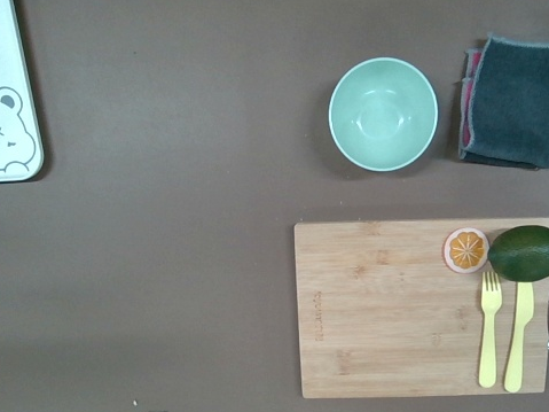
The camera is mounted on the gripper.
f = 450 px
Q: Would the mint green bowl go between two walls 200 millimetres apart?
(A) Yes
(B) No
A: A
